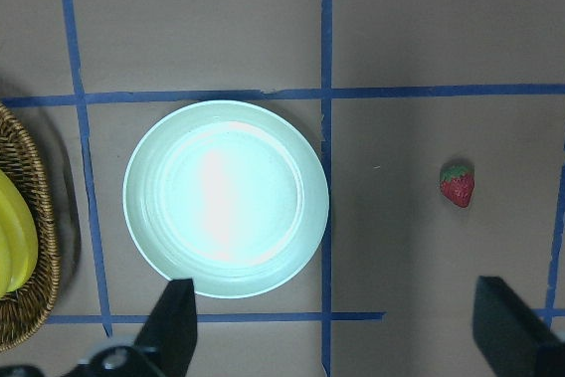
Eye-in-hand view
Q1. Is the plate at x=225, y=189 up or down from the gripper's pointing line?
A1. down

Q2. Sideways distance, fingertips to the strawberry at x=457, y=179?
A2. right 5.1 inches

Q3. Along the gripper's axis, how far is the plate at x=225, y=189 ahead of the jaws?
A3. 11.9 inches

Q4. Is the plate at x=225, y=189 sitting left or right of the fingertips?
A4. left

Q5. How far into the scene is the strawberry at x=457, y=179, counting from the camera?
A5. 17.3 inches

